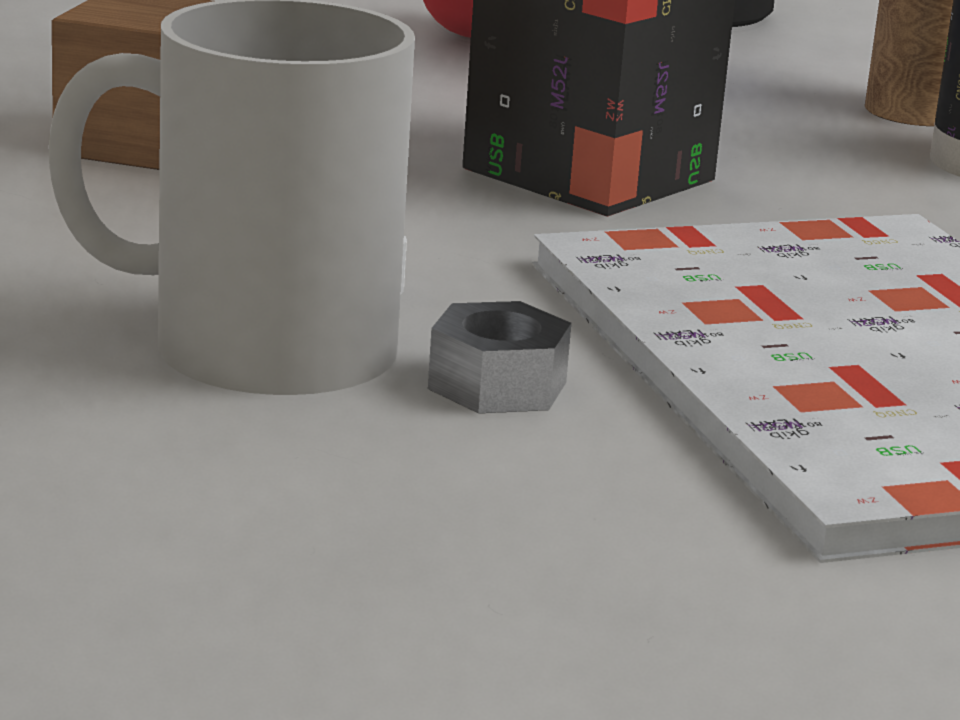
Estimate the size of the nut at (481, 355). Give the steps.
Actual span: about 4.2 cm
Edges: (430, 353), (567, 361)
Span in the image = sqrt((567 - 430)^2 + (361 - 353)^2) = 137 px
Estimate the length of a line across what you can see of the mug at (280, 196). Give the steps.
Actual span: about 11.1 cm
Edges: (52, 184), (405, 203)
Span in the image = sqrt((405 - 52)^2 + (203 - 184)^2) = 354 px
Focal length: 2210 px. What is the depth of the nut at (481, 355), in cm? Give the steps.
Depth = focal length * actual span / span in the image = 2210 * 4.2 / 137 = 67.8 cm
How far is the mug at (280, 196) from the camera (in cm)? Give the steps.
Depth = focal length * actual span / span in the image = 2210 * 11.1 / 354 = 69.3 cm
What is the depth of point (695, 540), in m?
0.595
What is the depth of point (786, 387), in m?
0.666
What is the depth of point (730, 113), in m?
0.975
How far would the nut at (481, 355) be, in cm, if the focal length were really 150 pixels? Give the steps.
Depth = focal length * actual span / span in the image = 150 * 4.2 / 137 = 4.6 cm
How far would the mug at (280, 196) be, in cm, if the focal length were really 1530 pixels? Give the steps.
Depth = focal length * actual span / span in the image = 1530 * 11.1 / 354 = 48.0 cm
